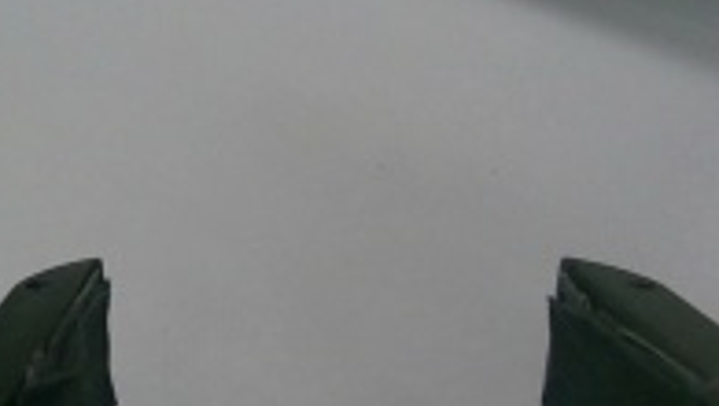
Operator: Estimate the distance between the camera and the surface at x=403, y=241.
(A) 185 mm
(B) 50 mm
(C) 96 mm
Robot: A
Operator: How do the surface at x=189, y=393 and the surface at x=459, y=142 compare, which is closer to the camera?
(A) the surface at x=459, y=142
(B) the surface at x=189, y=393
Robot: B
Operator: How far are the surface at x=403, y=241 and the surface at x=580, y=94 from each other?
(A) 66 mm
(B) 124 mm
(C) 233 mm
Robot: A
Operator: closest to cam between the surface at x=108, y=245 and the surface at x=429, y=42?
(A) the surface at x=429, y=42
(B) the surface at x=108, y=245
Robot: B
Operator: How far away does the surface at x=580, y=94 sit from the point where this was shot?
(A) 216 mm
(B) 611 mm
(C) 363 mm
(D) 1027 mm
Robot: A
Operator: Estimate how far from the lens the surface at x=355, y=90 is.
(A) 214 mm
(B) 370 mm
Robot: A
Operator: how far is the surface at x=459, y=142 from the surface at x=355, y=90 in real life
(A) 15 mm
(B) 7 mm
(C) 62 mm
(D) 31 mm
Robot: D
